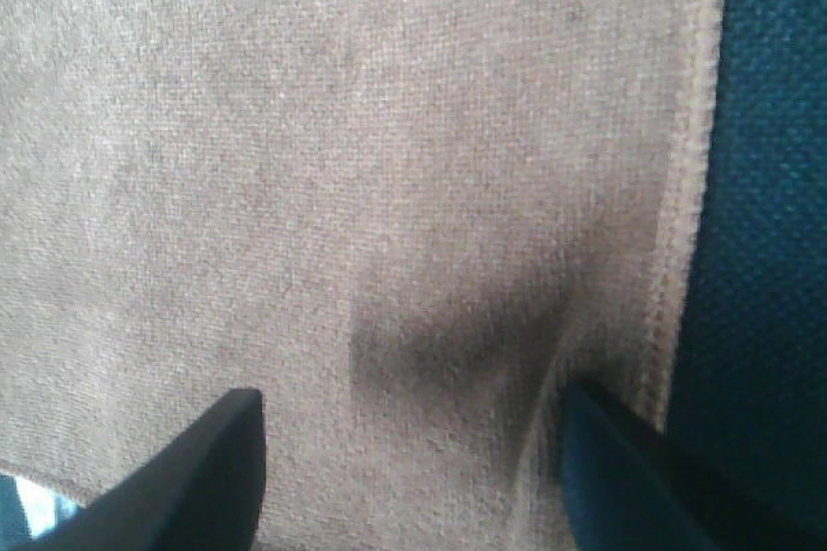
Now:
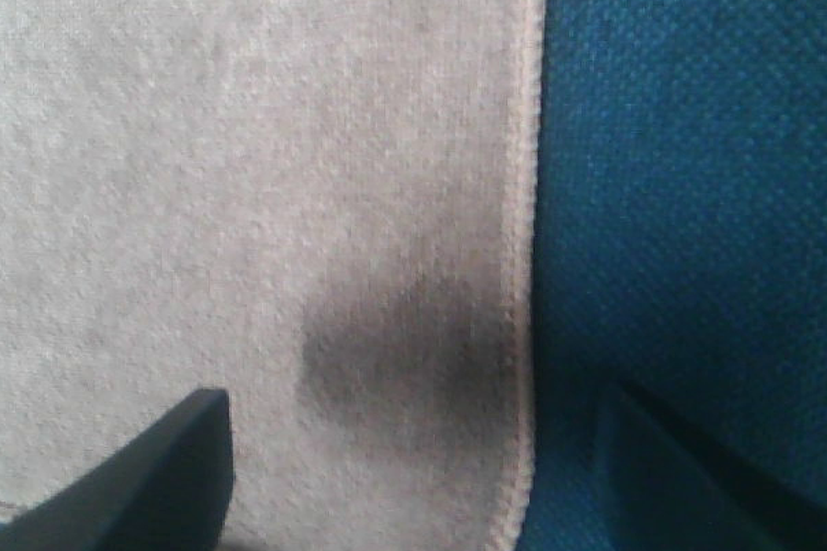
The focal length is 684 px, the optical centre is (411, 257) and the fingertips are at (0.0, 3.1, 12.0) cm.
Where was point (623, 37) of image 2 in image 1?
out of view
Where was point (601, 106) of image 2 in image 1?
[799, 95]
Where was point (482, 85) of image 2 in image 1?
[643, 76]
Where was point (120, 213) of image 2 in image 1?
[250, 226]
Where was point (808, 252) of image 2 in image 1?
out of view
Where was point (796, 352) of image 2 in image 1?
out of view
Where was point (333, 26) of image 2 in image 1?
[473, 22]
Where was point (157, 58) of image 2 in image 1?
[286, 68]
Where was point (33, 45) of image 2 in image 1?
[164, 61]
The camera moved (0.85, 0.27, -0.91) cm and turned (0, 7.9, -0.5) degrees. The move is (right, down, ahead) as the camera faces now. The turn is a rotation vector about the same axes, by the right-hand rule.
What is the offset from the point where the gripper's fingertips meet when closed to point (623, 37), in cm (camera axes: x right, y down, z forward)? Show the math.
Match in image 1: out of view, so can't triangulate
Estimated depth ≈ 11.0 cm
Right of the camera = (x - centre x) · depth / focal length = (623 - 411) · 11.0 / 684 = 3.4 cm
Down from the camera = (y - centre y) · depth / focal length = (37 - 257) · 11.0 / 684 = -3.5 cm
Offset = (right, down, depth) - fingertips = (3.4, -3.5, 11.0) - (0.0, 3.1, 12.0) = (3.4, -6.6, -1.0) cm
Between the fingers? no
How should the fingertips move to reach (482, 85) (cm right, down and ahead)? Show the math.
Match in image 1: (643, 76)
Lens distortion: small
Without the rotation = (643, 76) rotated by (0, -7.9, 0.5) degrees = (543, 84)
Disparity in x = 543 - 482 = 61 px
Pixels from centre = 543 - 411 = 132 px
Depth = (focal length · move right - pixels from centre · move ahead) / disparity = (684 · 0.85 - 132 · (-0.91)) / 61 = (581.4 - (-120.12)) / 61 = 701.52 / 61 = 11.5 cm
Right of the camera = (x - centre x) · depth / focal length = (482 - 411) · 11.5 / 684 = 1.2 cm
Down from the camera = (y - centre y) · depth / focal length = (85 - 257) · 11.5 / 684 = -2.9 cm
Offset = (right, down, depth) - fingertips = (1.2, -2.9, 11.5) - (0.0, 3.1, 12.0) = (1.2, -6.0, -0.5) cm
Between the fingers? no
